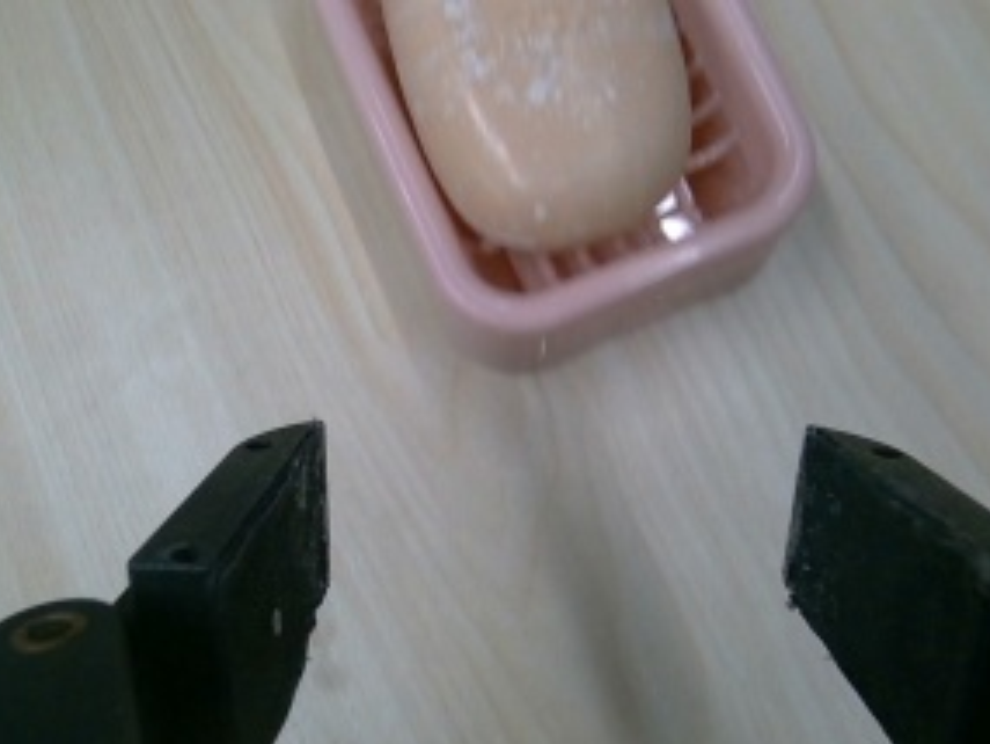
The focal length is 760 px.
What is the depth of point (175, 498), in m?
0.18
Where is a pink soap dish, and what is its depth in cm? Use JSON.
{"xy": [533, 304], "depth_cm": 14.7}
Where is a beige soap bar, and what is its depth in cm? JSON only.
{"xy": [540, 78], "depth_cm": 14.2}
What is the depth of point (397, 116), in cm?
15.5
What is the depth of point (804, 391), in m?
0.18
